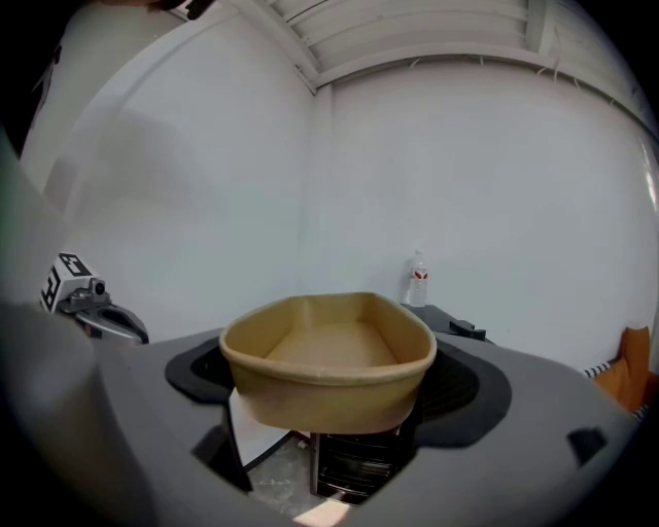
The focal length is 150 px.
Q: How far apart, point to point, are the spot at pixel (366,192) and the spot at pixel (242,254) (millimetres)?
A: ~642 mm.
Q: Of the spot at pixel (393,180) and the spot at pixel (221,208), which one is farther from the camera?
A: The spot at pixel (393,180).
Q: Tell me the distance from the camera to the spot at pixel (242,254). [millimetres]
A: ~566 mm.
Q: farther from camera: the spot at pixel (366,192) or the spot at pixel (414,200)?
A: The spot at pixel (366,192).
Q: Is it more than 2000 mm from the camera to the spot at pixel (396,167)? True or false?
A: False.
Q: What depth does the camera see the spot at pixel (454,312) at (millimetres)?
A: ~532 mm.
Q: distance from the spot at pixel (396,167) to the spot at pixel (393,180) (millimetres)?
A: ~81 mm.
